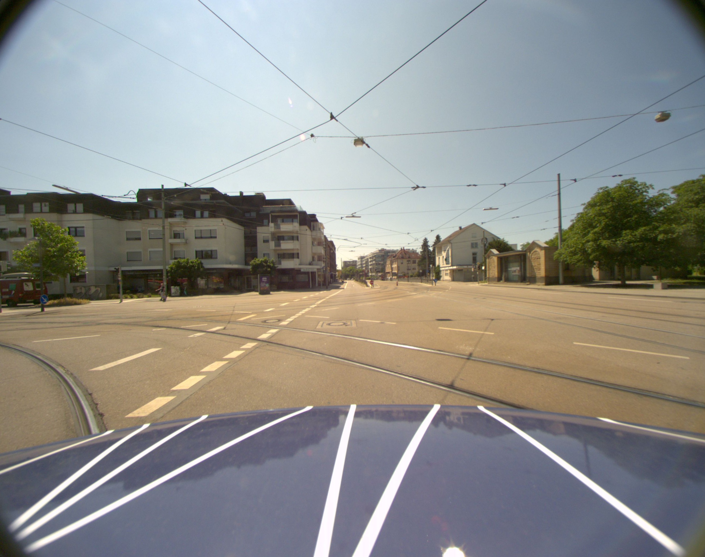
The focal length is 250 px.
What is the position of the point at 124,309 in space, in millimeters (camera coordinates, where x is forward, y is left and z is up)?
(16585, 15351, -1871)

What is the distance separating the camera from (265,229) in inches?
1552

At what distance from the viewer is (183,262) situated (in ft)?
92.2

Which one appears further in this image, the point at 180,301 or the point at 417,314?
the point at 180,301

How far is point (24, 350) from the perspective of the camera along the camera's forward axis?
670 cm

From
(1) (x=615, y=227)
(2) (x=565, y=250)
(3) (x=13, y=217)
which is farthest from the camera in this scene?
(3) (x=13, y=217)

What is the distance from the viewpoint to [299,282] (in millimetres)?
39995

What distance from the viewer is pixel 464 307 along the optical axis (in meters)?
13.3

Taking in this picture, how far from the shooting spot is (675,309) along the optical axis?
10.8 m

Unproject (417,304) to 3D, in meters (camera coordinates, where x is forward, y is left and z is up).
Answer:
(14.86, -3.81, -1.39)

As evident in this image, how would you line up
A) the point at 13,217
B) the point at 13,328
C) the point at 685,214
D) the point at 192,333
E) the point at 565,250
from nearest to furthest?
the point at 192,333
the point at 13,328
the point at 685,214
the point at 565,250
the point at 13,217

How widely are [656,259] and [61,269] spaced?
4852 cm

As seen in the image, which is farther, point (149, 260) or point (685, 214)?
point (149, 260)

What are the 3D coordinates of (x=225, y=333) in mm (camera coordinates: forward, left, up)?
(8172, 4236, -1731)

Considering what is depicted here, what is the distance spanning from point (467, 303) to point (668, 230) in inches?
697

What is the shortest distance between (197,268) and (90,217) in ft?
48.5

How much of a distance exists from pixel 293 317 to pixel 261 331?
2.66 metres

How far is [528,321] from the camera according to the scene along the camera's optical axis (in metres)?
8.96

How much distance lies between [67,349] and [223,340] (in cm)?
397

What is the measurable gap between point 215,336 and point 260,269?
27.3 meters

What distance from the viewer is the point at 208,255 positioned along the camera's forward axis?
3789cm

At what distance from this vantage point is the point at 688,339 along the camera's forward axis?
6124 millimetres

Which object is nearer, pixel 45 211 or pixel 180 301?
pixel 180 301
